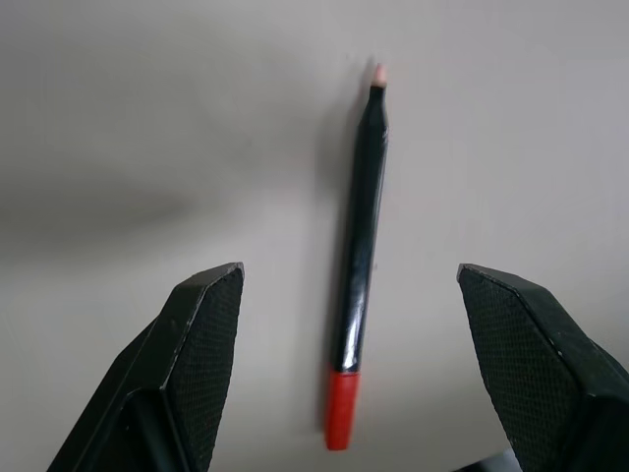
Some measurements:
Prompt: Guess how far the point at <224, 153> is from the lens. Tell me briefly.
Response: 128 mm, roughly.

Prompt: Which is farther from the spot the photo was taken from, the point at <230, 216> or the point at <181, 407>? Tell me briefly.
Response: The point at <230, 216> lies farther out.

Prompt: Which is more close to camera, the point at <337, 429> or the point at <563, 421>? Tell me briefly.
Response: The point at <563, 421> is closer to the camera.

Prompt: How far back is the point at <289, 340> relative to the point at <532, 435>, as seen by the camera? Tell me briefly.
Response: Approximately 83 mm.

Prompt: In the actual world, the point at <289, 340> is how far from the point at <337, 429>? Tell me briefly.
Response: They're about 42 mm apart.

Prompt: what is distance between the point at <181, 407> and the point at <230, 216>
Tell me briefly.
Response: Just about 79 mm.

